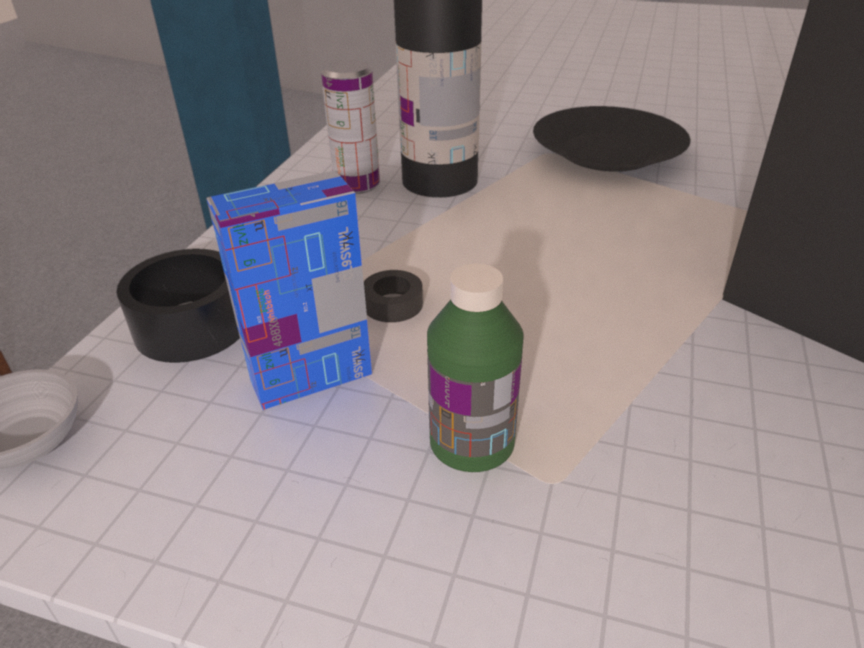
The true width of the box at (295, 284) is 8.8 centimeters.
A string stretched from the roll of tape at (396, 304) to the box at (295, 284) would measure 13.3 centimeters.
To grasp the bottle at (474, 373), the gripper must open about 5.6 centimeters.
